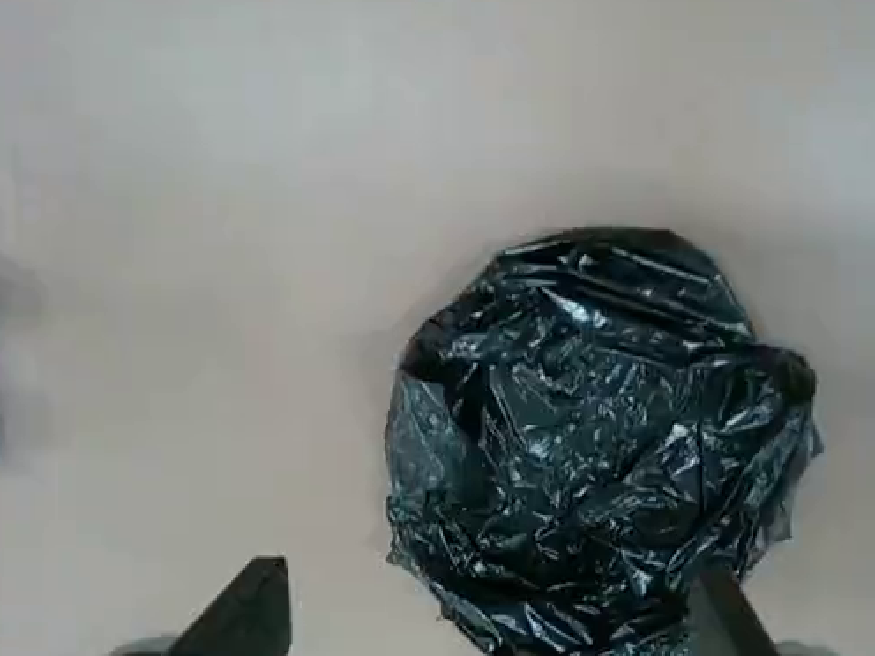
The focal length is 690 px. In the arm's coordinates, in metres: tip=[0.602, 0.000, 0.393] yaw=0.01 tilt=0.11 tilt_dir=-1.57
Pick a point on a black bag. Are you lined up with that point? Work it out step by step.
Black bag: at (600, 438)
Going straight down, the gripper lands at: (527, 305)
Gap right in the picture: about 0.058 m
Gap up in the picture: about -0.116 m
Picture right, in the arm's axes = (cos(yaw), sin(yaw)) = (cos(0.01), sin(0.01)) = (1.000, 0.010)
Picture up, in the arm's axes = (-sin(yaw), cos(yaw)) = (-0.010, 1.000)
Move = gap right * picture right + gap up * picture up = 0.058 * (1.000, 0.010) + (-0.116) * (-0.010, 1.000) = (0.059, -0.115) m
Goal = tip + move = (0.602, 0.000) + (0.059, -0.115) = (0.661, -0.115) m
Distance to move = sqrt(0.059^2 + (-0.115)^2) = 0.129 m
Lined up (within 0.02 m)? 0.129 >= 0.02, so no
